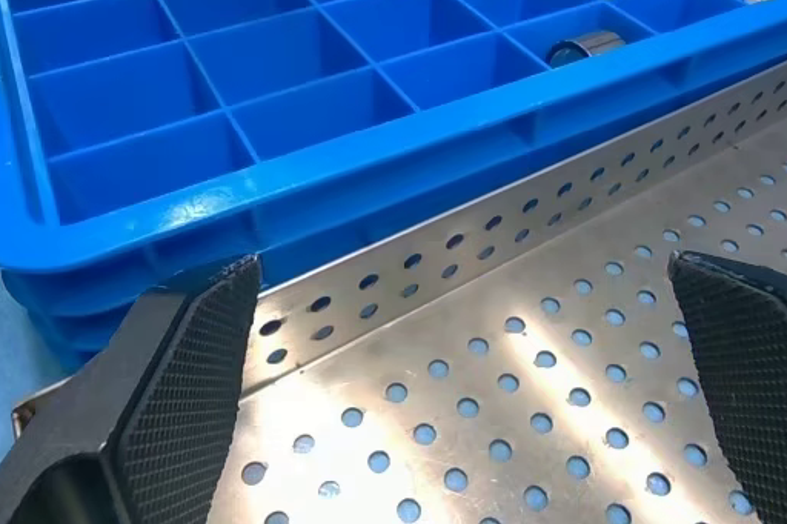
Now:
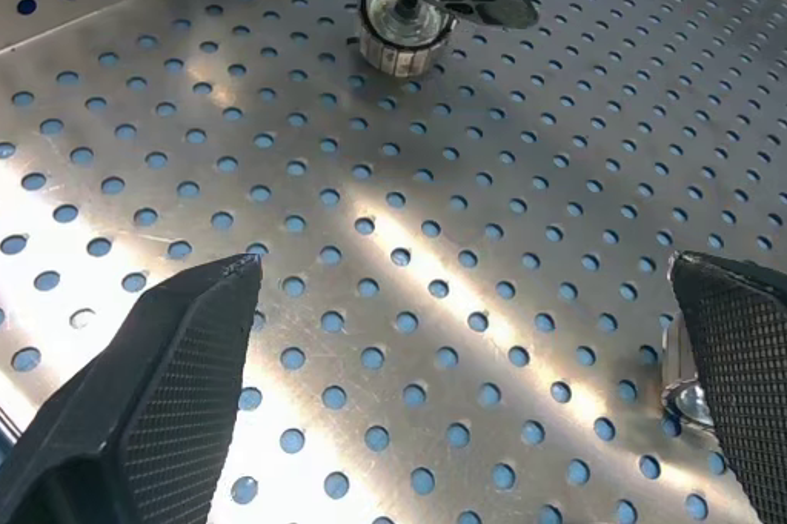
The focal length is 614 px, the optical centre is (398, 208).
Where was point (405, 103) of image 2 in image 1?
hidden
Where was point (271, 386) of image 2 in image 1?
out of view
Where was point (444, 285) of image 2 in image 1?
out of view
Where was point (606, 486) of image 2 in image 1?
out of view
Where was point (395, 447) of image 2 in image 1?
out of view
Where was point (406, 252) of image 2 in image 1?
out of view
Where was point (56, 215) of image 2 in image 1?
out of view
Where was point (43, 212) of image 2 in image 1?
out of view
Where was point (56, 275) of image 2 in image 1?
out of view
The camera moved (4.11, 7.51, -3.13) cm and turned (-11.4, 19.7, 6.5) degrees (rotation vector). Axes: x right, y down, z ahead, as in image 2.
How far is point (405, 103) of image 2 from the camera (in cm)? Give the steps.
In image 1: hidden, so can't triangulate
Estimated depth ~ 23.4 cm
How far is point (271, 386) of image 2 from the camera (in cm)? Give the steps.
In image 1: out of view, so can't triangulate
Estimated depth ~ 16.2 cm
